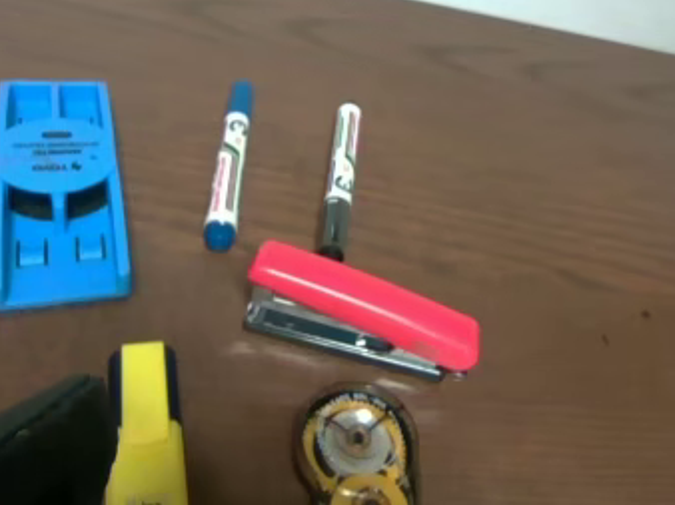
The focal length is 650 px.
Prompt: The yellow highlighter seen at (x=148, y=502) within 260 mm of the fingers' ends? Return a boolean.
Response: true

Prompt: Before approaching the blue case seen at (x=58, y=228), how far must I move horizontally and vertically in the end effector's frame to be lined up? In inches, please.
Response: 6.0 in to the left, then 2.8 in down

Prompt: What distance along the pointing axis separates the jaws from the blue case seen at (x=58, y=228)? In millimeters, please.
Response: 173 mm

